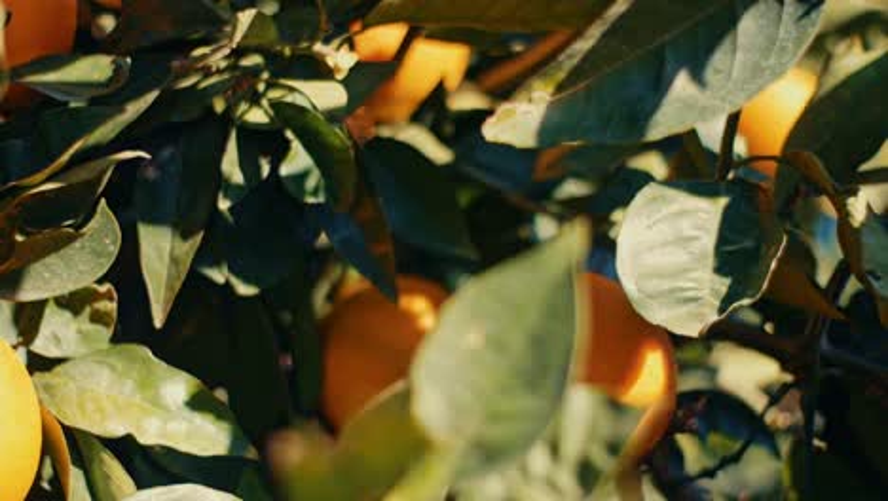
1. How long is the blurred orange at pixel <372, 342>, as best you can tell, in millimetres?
77
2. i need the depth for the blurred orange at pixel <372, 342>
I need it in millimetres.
977
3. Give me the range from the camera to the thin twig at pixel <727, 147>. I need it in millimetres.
906
